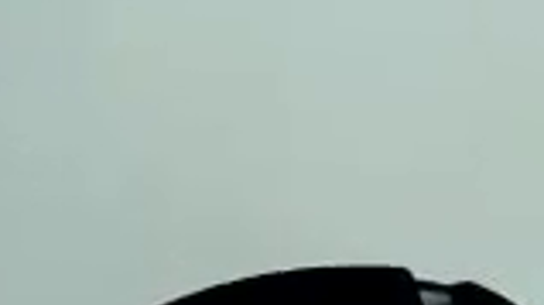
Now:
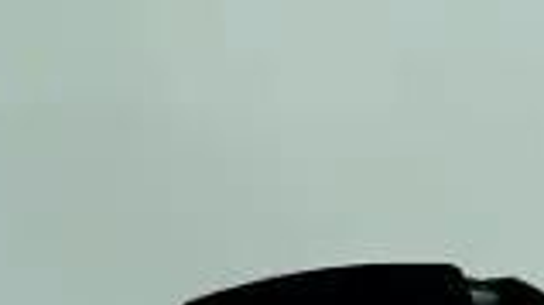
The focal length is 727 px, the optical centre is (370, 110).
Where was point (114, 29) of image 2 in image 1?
[102, 82]
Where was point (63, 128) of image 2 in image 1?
[56, 181]
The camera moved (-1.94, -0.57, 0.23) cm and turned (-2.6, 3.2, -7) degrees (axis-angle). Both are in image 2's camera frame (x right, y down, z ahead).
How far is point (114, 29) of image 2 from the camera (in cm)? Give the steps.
Same point in image 1: (102, 82)
Lens distortion: too large to triangulate
Estimated depth ≈ 25.0 cm
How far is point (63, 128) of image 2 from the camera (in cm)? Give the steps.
Same point in image 1: (56, 181)
Lens distortion: too large to triangulate
Estimated depth ≈ 20.5 cm
